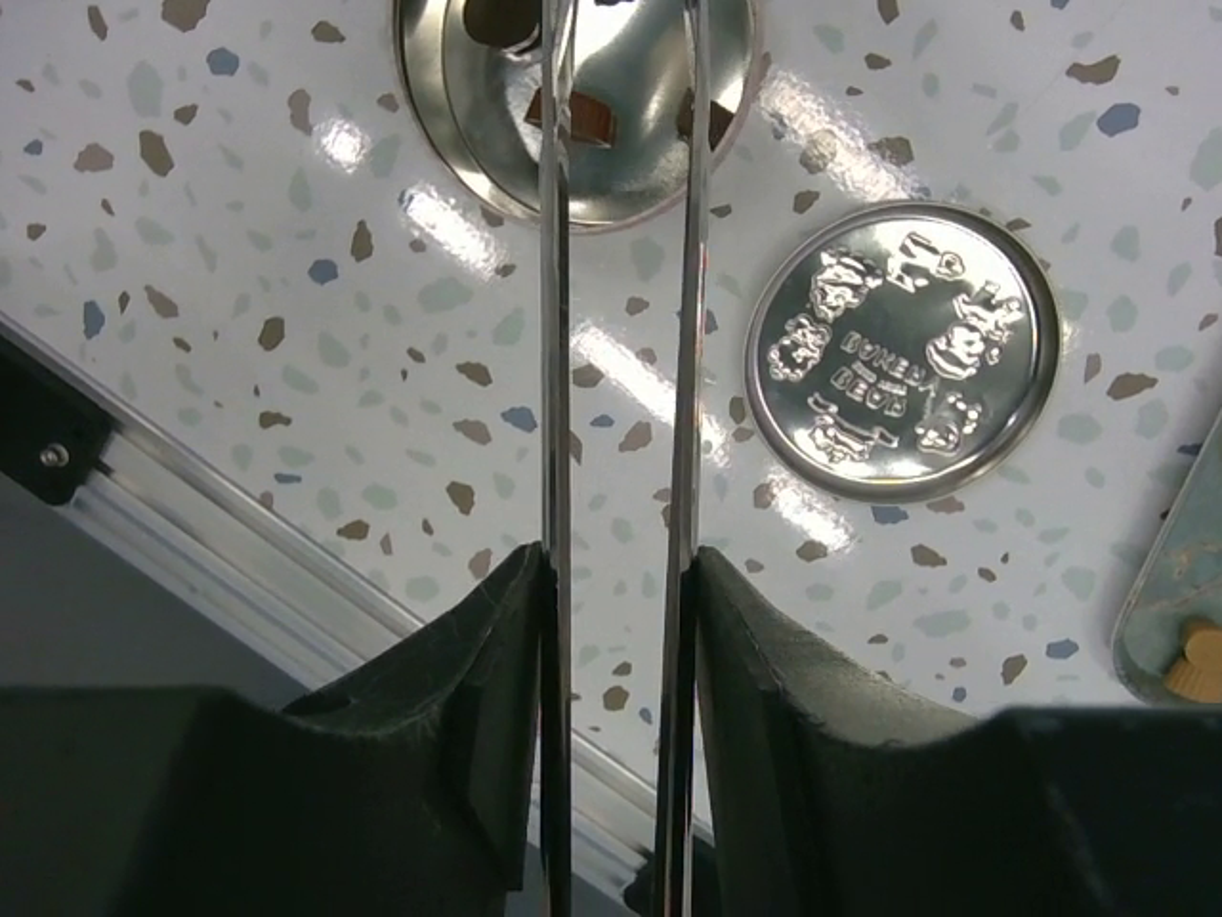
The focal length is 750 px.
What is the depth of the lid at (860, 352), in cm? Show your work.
Actual size ~ 13.8 cm
Edges: (747, 352), (1056, 352)
Size in the image = 1056 - 747 = 309 px
Distance = focal length * actual size / size in the image = 750 * 13.8 / 309 = 33.5 cm
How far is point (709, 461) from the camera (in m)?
0.378
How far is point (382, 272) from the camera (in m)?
0.366
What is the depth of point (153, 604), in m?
0.456
